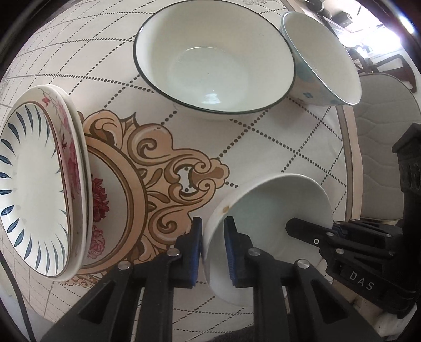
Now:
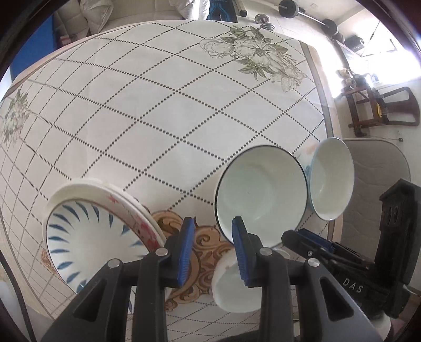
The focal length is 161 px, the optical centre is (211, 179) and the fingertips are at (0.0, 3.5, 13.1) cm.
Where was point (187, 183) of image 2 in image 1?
[129, 74]
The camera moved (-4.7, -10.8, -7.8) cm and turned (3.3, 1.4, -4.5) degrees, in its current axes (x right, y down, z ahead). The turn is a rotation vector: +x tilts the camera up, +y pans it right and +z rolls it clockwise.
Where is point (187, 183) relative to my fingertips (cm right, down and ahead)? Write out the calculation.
Same point in image 1: (129, 74)
Lens distortion: too large to triangulate
Depth ~ 20.1 cm
Right of the camera = (x - centre x) * depth / focal length = (187 - 211) * 20.1 / 161 = -3.0 cm
Down from the camera = (y - centre y) * depth / focal length = (183 - 179) * 20.1 / 161 = 0.5 cm
Offset = (right, down, depth) - fingertips = (-3.0, 0.5, 20.1) - (0.0, 3.5, 13.1) = (-3.0, -3.0, 7.0) cm
Between the fingers? no
